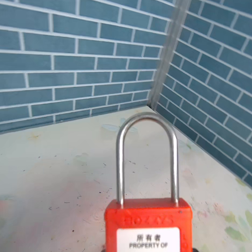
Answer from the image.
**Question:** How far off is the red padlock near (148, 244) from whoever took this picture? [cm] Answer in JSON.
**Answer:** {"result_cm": 7.1}

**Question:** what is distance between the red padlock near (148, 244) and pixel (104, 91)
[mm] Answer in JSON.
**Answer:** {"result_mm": 616}

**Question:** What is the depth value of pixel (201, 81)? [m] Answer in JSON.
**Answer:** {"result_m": 0.659}

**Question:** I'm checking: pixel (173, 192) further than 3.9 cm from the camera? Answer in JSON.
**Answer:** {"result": true}

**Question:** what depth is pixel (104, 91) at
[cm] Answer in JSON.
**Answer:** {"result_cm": 66.2}

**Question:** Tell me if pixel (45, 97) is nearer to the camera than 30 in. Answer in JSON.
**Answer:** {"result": true}

